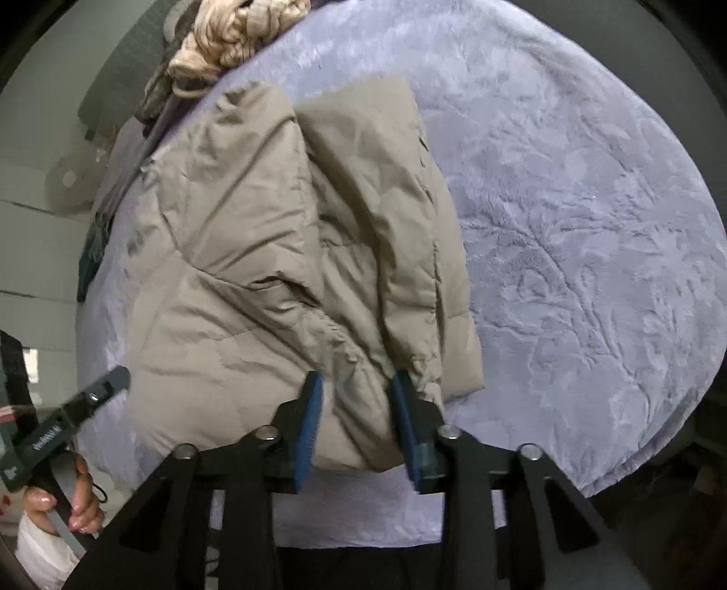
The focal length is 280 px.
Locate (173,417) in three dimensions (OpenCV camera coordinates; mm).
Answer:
(-101, 60, 123)

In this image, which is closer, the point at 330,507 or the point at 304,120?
the point at 304,120

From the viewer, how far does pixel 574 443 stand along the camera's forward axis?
11.8cm

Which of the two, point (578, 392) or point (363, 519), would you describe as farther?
point (363, 519)

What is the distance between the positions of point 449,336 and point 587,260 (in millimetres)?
110

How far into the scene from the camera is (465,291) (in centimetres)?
13.6

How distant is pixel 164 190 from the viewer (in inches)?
6.69

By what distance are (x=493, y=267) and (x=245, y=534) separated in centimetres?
18.0

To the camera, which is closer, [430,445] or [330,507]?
[430,445]

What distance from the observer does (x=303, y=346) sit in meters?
0.127

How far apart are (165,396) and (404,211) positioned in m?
0.162

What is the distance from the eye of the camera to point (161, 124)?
0.508 metres

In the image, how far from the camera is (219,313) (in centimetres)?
14.0

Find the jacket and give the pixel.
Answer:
(255,253)

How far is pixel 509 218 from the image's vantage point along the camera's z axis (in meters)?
0.159

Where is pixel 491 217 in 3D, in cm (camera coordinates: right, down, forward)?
(9.1, -6.2, 16.5)

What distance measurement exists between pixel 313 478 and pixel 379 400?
0.123 metres

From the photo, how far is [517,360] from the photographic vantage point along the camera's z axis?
0.477 ft
